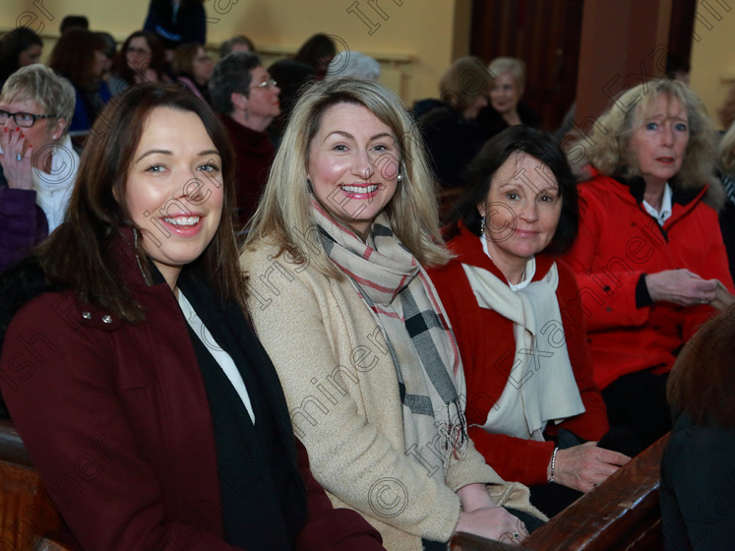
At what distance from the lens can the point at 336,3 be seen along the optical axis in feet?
22.9

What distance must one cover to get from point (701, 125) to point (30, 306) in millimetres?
2458

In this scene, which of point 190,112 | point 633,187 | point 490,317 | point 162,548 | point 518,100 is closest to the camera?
point 162,548

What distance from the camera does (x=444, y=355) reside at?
1989 millimetres

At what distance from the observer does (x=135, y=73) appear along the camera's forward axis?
16.7 ft

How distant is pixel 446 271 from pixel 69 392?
1.21 meters

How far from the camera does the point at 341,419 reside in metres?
1.68

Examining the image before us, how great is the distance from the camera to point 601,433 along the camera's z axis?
2.32m

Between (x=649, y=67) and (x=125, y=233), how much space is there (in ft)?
11.2

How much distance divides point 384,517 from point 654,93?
1.84 meters

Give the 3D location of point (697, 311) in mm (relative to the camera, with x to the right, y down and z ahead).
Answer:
(1089, 119, 2775)

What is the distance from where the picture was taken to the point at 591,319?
2605 mm

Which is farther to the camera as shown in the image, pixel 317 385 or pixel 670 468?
pixel 317 385

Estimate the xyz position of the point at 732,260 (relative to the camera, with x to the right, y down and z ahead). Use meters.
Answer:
(1.39, -0.06, 3.21)

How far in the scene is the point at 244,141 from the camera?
381 cm

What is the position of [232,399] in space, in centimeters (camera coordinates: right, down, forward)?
(-23, 21, 143)

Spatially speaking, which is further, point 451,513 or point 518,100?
point 518,100

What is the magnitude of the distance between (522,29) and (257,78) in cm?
414

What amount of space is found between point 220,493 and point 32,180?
169 centimetres

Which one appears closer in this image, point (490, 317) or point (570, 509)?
point (570, 509)

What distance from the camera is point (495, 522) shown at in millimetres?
1764

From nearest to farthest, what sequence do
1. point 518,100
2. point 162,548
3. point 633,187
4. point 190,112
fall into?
point 162,548
point 190,112
point 633,187
point 518,100

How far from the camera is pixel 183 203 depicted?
1.46 metres
